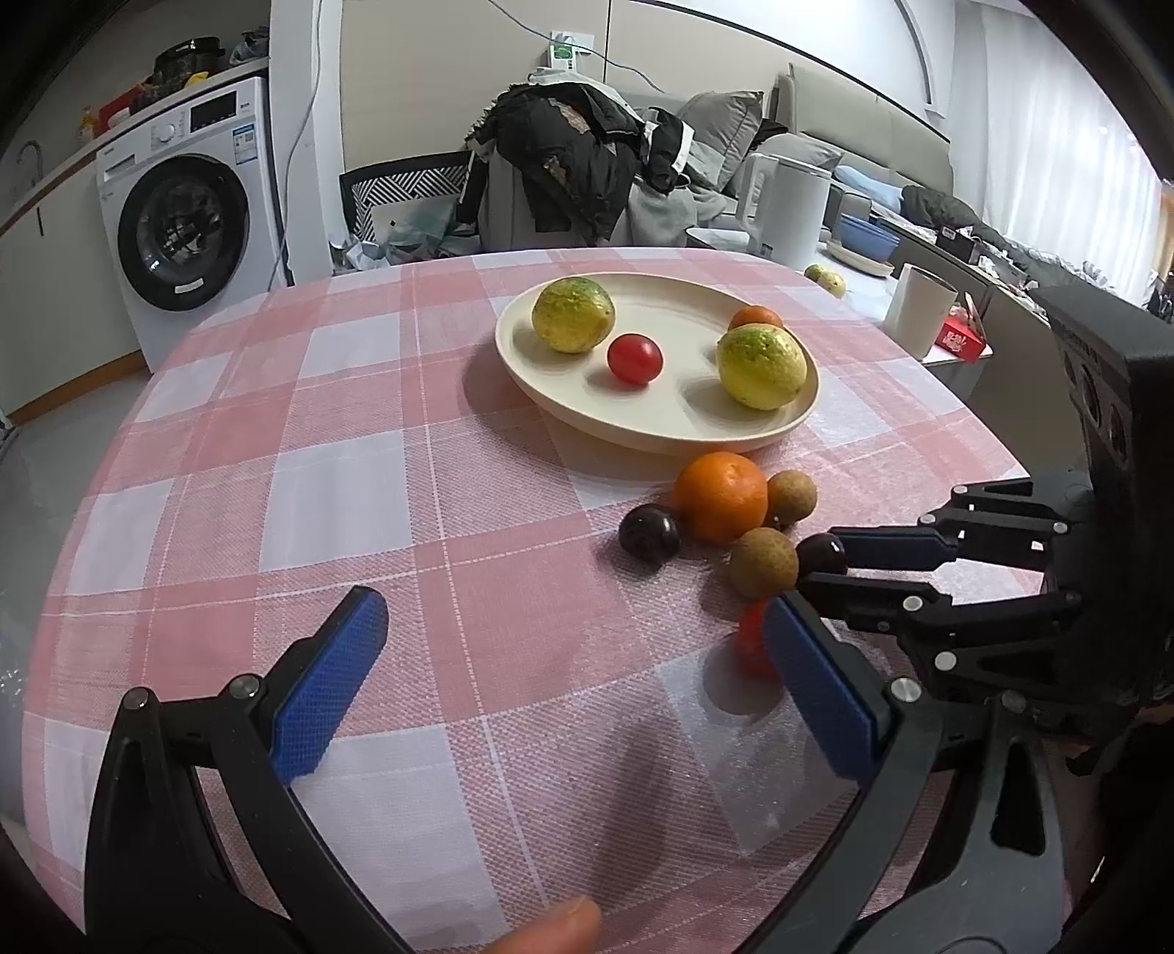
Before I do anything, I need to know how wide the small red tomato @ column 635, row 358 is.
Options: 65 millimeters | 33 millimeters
33 millimeters

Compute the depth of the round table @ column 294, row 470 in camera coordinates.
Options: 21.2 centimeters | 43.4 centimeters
21.2 centimeters

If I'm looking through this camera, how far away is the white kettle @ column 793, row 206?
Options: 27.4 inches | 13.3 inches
27.4 inches

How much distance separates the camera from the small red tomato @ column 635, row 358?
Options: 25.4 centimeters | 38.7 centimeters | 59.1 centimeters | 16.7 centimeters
25.4 centimeters

